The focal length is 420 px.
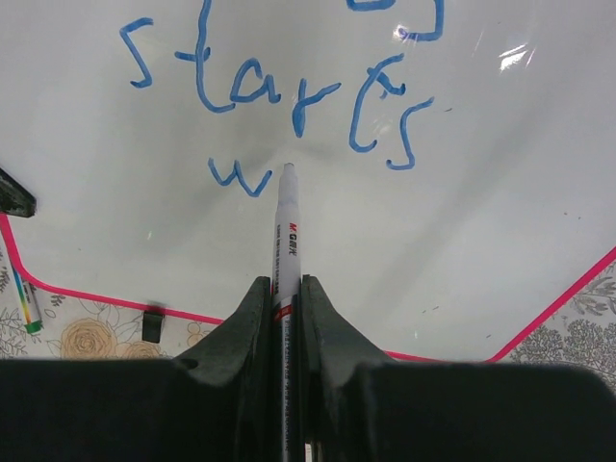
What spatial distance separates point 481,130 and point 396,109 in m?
0.041

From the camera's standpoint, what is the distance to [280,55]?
0.563ft

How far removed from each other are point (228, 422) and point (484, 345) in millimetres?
290

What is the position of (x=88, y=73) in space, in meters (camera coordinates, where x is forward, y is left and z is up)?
(0.177, 0.096, 0.069)

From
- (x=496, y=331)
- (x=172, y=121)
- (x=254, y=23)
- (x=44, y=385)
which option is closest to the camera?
(x=44, y=385)

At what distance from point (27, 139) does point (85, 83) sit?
4.9 cm

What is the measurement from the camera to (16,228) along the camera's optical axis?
0.788ft

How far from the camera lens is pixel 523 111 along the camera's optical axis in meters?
0.185

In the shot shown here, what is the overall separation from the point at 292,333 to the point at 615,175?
0.612 ft

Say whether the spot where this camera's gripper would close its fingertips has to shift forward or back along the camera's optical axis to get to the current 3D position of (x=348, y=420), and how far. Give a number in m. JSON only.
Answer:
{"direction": "back", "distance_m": 0.102}

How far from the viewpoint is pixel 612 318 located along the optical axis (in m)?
0.387

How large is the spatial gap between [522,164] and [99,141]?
205 millimetres

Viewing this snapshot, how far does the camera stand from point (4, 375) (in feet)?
0.105

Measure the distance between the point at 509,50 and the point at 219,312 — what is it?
0.227 meters

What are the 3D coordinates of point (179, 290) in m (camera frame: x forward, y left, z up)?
(0.274, 0.086, -0.040)

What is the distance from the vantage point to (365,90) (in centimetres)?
18.1

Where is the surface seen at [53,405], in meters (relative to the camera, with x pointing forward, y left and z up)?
(0.031, 0.020, -0.013)

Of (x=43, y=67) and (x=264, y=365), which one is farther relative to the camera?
(x=43, y=67)

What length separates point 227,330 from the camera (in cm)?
9.5

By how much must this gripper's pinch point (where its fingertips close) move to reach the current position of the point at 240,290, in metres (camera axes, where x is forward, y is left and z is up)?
(0.123, 0.037, -0.019)

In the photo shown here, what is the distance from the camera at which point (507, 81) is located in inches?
6.97

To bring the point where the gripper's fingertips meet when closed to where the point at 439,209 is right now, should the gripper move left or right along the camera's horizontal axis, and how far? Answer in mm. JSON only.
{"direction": "right", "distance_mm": 76}

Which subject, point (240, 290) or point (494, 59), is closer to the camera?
point (494, 59)

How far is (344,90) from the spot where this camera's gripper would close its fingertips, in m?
0.090

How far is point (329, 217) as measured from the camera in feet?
0.747

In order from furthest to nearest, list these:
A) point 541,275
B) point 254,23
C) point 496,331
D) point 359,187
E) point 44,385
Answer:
point 496,331, point 541,275, point 359,187, point 254,23, point 44,385

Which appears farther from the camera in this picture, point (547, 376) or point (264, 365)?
point (264, 365)
